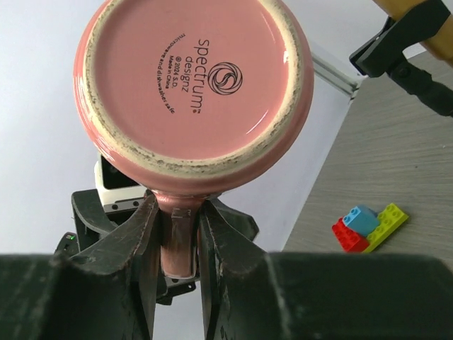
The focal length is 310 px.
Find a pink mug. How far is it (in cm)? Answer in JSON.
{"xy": [195, 74], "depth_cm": 10.5}
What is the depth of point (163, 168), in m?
0.100
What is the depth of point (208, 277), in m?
0.079
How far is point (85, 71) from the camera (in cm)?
10.2
